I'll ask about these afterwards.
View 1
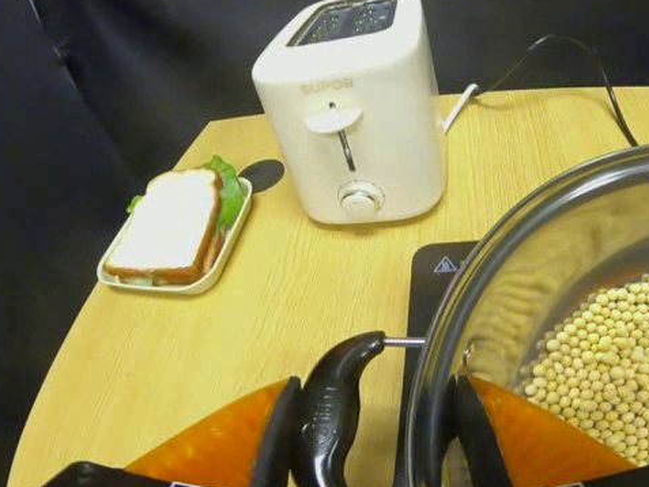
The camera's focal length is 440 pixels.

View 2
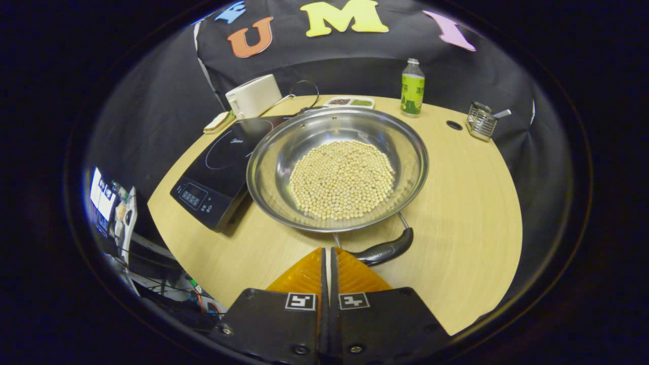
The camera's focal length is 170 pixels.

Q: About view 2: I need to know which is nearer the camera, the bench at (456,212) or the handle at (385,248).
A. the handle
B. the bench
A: A
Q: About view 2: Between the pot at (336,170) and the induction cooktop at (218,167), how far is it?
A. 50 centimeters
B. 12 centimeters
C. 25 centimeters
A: C
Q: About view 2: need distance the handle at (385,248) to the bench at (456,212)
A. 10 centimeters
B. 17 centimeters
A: B
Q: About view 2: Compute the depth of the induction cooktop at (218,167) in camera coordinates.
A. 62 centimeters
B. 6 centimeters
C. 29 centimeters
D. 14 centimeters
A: C
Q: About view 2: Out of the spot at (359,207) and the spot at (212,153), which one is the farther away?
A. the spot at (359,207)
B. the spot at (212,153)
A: B
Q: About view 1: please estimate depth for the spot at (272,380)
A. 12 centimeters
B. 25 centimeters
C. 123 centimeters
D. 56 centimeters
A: B
